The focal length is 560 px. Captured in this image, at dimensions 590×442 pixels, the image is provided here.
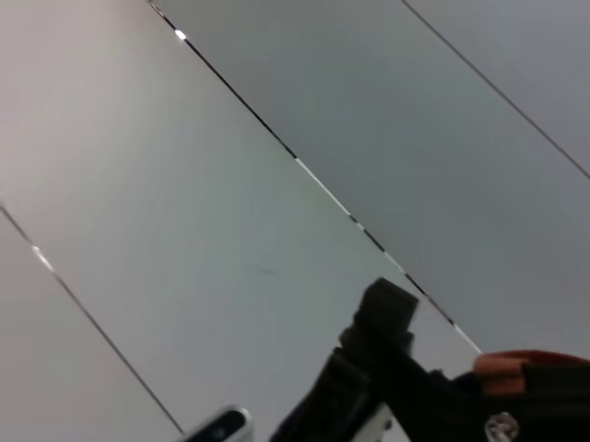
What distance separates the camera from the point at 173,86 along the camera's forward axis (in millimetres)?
917

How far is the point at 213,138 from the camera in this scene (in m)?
0.895

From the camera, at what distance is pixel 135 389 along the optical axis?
0.774m

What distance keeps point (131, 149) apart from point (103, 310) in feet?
0.829

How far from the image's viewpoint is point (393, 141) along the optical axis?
71.1 cm

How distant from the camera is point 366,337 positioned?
220mm

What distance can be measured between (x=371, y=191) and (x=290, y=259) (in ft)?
0.526

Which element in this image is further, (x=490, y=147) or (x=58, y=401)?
(x=58, y=401)

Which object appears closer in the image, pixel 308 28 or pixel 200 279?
pixel 308 28

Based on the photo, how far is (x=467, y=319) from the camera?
0.814m

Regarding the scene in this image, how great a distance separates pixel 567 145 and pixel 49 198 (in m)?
0.701

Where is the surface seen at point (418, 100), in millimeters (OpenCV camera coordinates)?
(134, -140, 643)

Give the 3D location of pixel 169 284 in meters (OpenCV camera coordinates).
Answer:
(-0.194, 0.092, 0.820)

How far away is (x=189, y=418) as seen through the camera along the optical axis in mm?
770

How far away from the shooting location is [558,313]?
26.80 inches

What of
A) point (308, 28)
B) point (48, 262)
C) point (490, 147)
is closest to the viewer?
point (490, 147)

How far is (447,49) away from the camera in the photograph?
57.6 centimetres

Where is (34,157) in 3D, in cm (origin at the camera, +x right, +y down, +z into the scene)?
(-40.6, -9.8, 85.9)

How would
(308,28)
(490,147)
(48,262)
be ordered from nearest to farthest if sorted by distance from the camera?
(490,147), (308,28), (48,262)

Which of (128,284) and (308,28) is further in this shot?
(128,284)

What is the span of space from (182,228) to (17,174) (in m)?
0.259

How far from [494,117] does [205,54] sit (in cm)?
51.2

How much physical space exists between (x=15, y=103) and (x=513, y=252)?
765 millimetres
